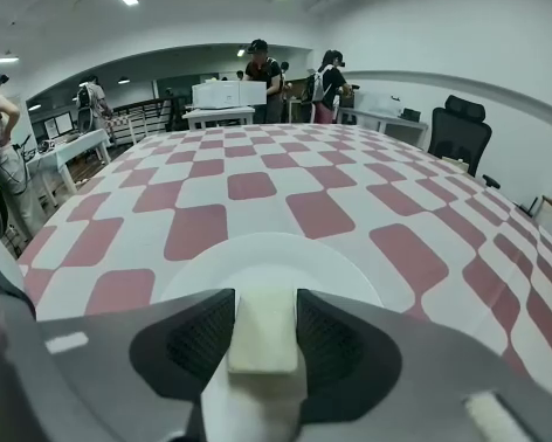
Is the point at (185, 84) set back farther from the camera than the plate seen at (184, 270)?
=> Yes.
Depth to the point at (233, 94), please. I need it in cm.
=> It's about 139.9 centimetres away.
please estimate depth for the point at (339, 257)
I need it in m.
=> The camera is 0.142 metres from the point at (339, 257).
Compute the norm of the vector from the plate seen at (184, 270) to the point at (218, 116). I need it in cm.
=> The distance is about 148.3 centimetres.
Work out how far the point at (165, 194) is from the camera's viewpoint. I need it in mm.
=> Its depth is about 236 millimetres.
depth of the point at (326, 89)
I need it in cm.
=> Maybe 180.9 centimetres.
